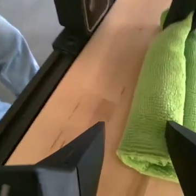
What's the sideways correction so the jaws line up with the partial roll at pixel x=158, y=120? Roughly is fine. 15 millimeters right.
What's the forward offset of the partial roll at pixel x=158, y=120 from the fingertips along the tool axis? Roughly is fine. 7 millimeters.
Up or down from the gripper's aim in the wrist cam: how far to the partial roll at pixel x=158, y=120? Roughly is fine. 2 millimeters up.
